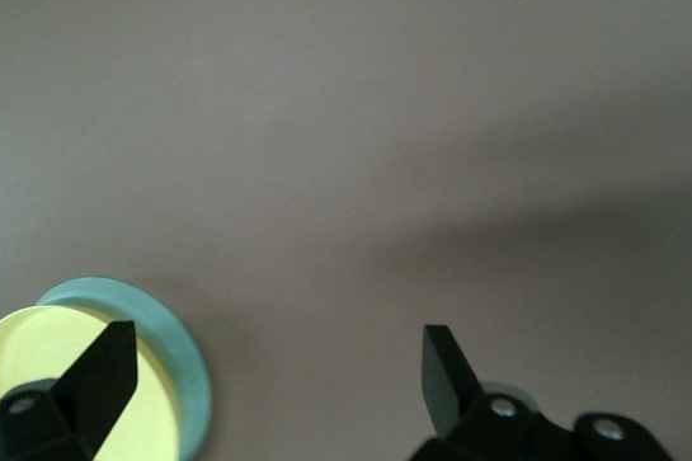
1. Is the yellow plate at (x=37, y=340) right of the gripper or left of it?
left
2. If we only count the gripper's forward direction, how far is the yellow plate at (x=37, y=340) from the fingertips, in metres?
0.188 m
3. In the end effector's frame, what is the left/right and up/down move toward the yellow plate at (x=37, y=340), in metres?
left by 0.195 m and down by 0.098 m
